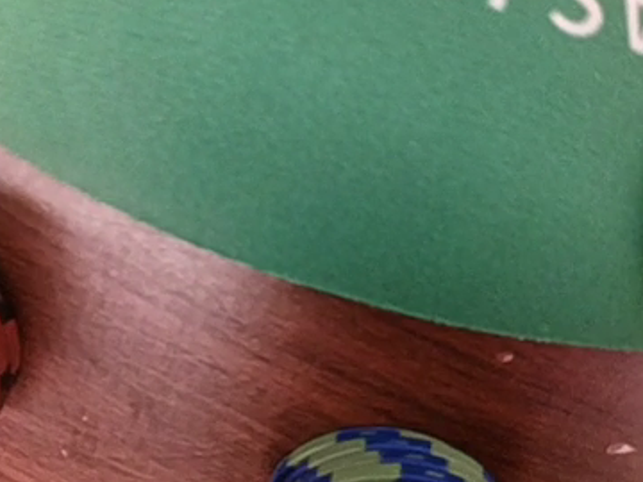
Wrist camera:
<question>What's the camera's distance to the surface at 350,77?</question>
<answer>Approximately 0.074 m</answer>
<question>What's the camera's distance to the surface at 161,106?</question>
<answer>Approximately 0.078 m</answer>
<question>What's the camera's distance to the surface at 420,140?</question>
<answer>Approximately 0.075 m</answer>
<question>What's the camera's distance to the surface at 484,116?</question>
<answer>Approximately 0.073 m</answer>
<question>What's the camera's distance to the surface at 227,129?</question>
<answer>Approximately 0.078 m</answer>
<question>What's the camera's distance to the surface at 208,420?</question>
<answer>Approximately 0.099 m</answer>
<question>Using depth, how far is the surface at 161,106 from the surface at 420,140?</question>
<answer>Approximately 0.035 m</answer>
<question>Tell me if the surface at 581,309 is nearer to the camera than 0.04 m.</question>
<answer>No</answer>
